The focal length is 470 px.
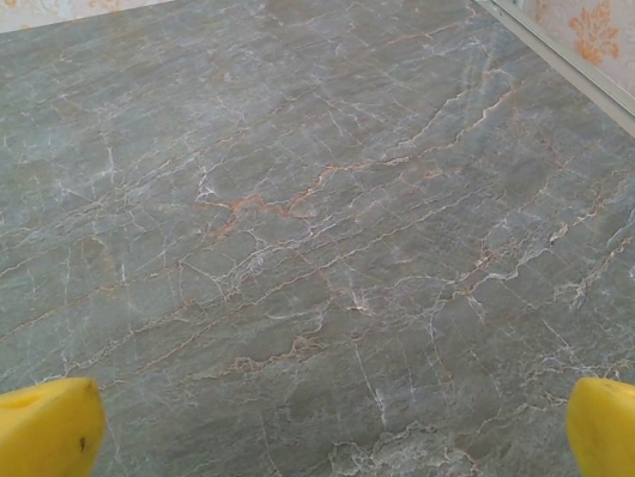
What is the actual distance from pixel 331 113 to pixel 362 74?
0.145ft

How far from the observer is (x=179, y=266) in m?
0.211

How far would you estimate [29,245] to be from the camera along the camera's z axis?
0.746ft

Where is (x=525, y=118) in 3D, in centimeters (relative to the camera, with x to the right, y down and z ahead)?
(11.5, -6.7, 25.4)

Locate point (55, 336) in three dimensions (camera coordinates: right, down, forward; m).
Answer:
(-0.106, 0.040, 0.194)

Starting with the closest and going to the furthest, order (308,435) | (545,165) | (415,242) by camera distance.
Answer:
(308,435), (415,242), (545,165)

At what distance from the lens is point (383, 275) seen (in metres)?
0.197

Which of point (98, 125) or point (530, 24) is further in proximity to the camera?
point (530, 24)

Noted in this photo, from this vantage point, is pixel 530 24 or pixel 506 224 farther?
pixel 530 24

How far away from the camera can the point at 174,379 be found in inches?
6.97

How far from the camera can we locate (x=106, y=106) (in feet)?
0.980

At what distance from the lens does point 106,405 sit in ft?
0.567

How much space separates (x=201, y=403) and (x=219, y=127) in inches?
6.37

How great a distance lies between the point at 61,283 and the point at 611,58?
391mm

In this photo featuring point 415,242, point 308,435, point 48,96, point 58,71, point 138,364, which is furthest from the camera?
point 58,71

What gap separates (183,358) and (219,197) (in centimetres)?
8.6

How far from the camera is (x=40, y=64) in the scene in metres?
0.343

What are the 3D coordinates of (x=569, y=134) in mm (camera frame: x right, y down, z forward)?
(134, -55, 242)

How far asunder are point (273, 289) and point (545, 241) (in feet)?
0.391

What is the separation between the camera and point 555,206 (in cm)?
21.2

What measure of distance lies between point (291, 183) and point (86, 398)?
0.528 feet

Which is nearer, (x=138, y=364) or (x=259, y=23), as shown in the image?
(x=138, y=364)

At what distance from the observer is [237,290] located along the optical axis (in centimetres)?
19.9
